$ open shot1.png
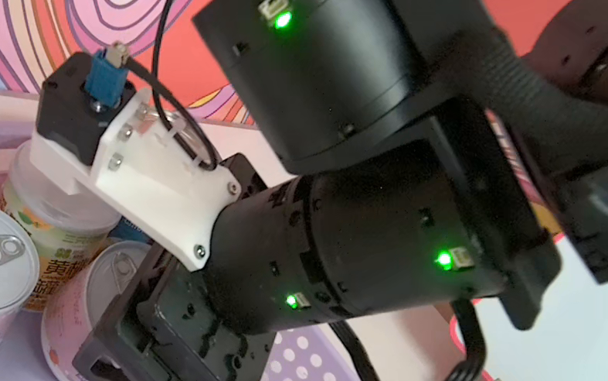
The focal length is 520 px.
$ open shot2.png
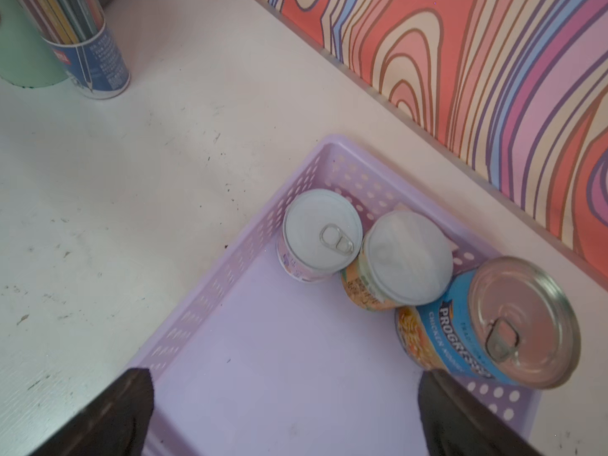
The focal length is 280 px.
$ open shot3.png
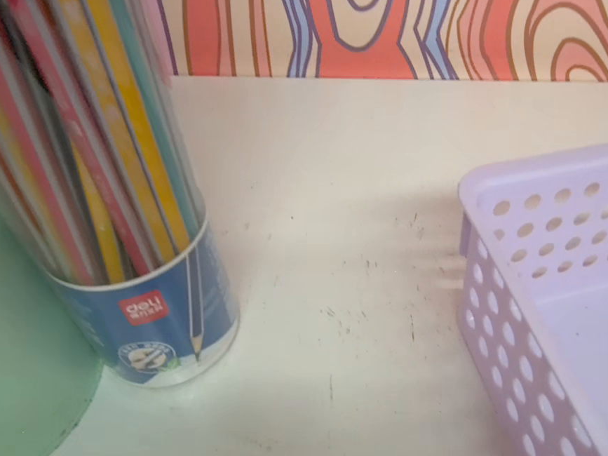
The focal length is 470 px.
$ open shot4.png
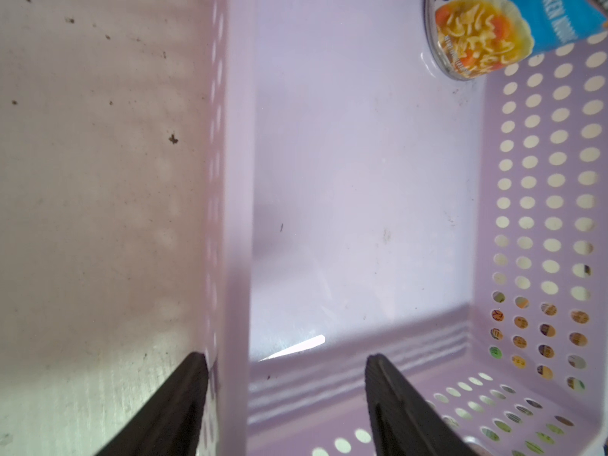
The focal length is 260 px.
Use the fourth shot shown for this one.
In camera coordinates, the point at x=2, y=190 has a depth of 83mm.
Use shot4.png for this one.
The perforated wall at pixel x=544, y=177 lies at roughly 196mm from the camera.
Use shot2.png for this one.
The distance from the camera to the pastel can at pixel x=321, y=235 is 259mm.
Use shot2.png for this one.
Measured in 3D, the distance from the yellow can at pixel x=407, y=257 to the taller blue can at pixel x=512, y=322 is 84mm.
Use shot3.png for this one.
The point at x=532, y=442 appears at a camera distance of 162mm.
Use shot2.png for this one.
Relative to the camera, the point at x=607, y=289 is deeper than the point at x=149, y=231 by 101mm.
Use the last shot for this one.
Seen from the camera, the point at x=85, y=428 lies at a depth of 101mm.
